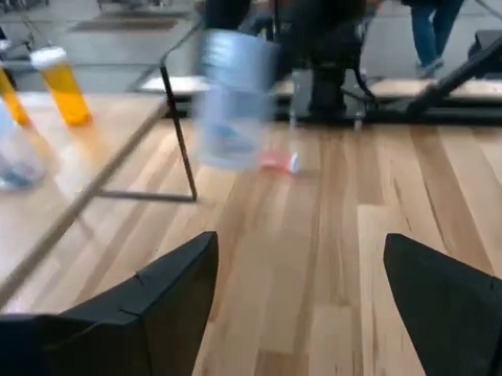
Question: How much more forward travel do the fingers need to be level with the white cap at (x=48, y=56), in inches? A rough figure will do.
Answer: 8 in

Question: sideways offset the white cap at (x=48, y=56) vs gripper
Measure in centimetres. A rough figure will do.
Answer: left 20 cm

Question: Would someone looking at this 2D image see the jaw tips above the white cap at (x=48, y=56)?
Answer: no

